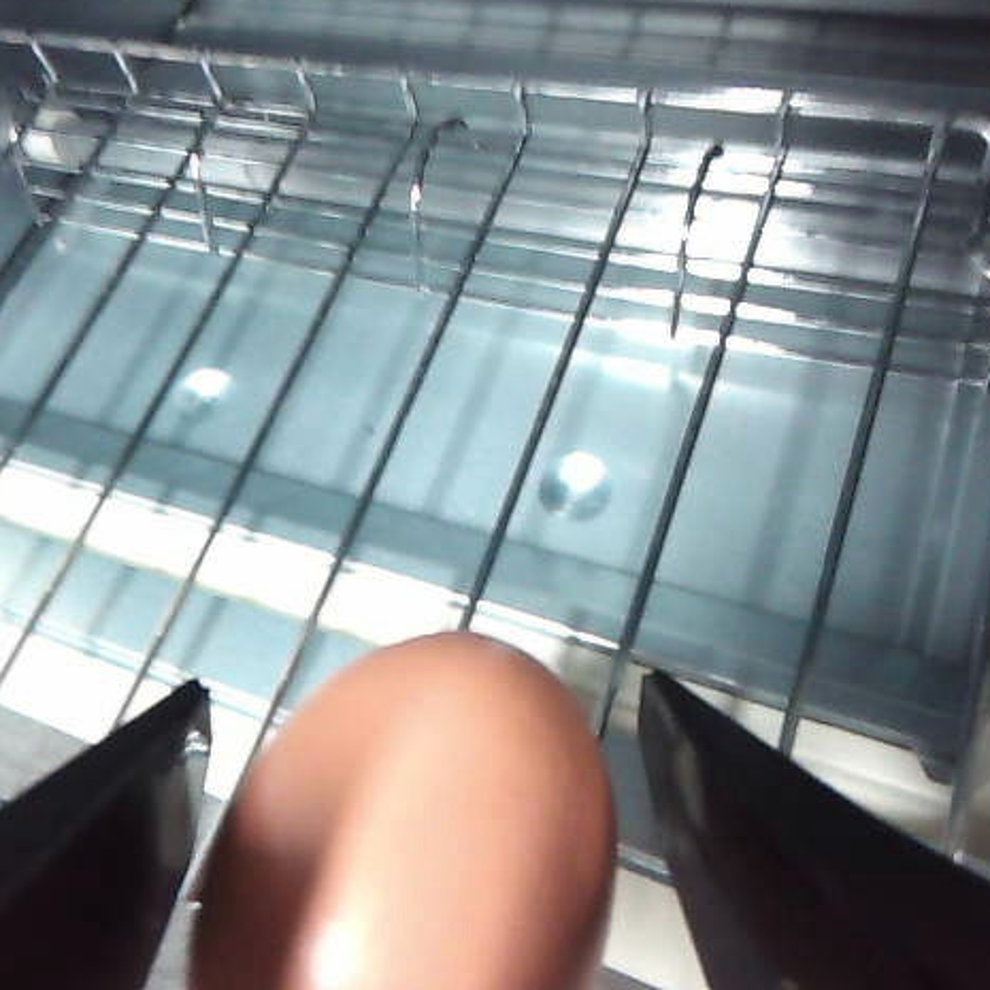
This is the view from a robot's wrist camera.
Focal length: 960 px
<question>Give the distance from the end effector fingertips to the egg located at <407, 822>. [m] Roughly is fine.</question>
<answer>~0.03 meters</answer>
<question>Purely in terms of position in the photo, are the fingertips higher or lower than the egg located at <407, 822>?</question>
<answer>higher</answer>
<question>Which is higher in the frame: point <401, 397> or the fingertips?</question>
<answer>point <401, 397></answer>
